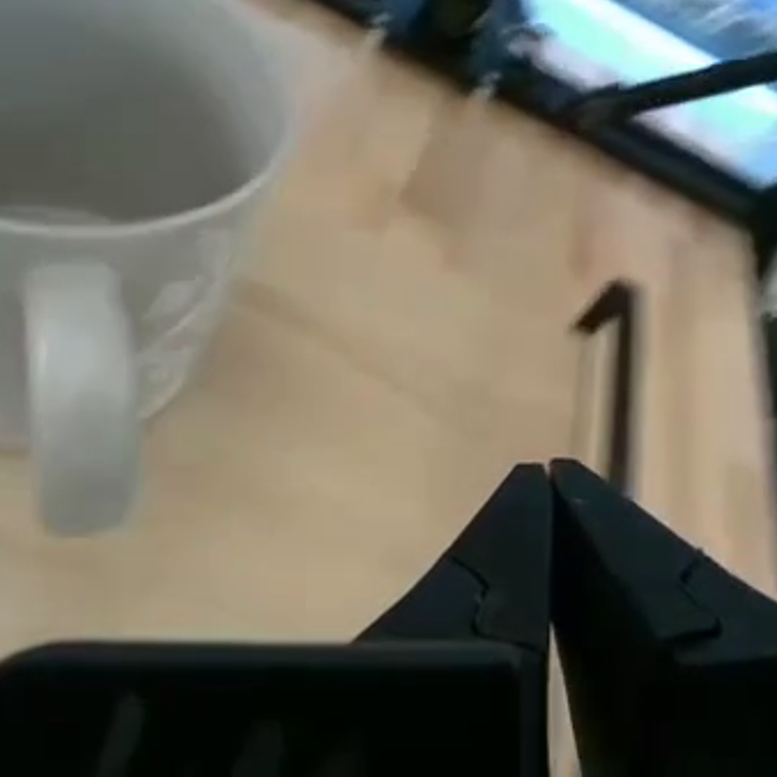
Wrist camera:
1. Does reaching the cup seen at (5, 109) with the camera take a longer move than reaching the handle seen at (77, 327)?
yes
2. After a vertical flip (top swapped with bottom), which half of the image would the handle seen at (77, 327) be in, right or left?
left
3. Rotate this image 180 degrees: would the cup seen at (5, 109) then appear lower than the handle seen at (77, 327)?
yes
